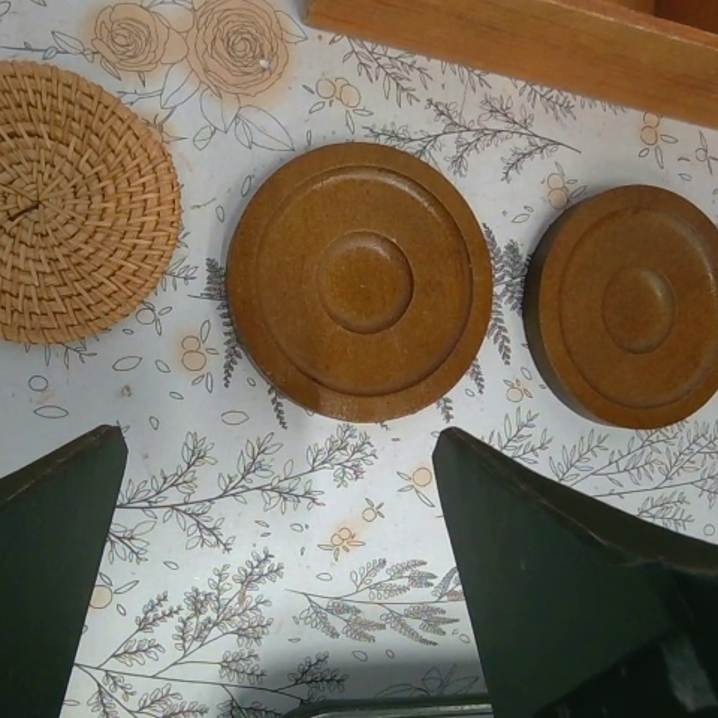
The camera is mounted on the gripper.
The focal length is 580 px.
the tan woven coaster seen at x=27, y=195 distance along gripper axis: 9.3 centimetres
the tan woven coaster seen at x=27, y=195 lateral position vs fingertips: 8.8 centimetres to the left
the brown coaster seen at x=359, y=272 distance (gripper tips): 10.3 centimetres
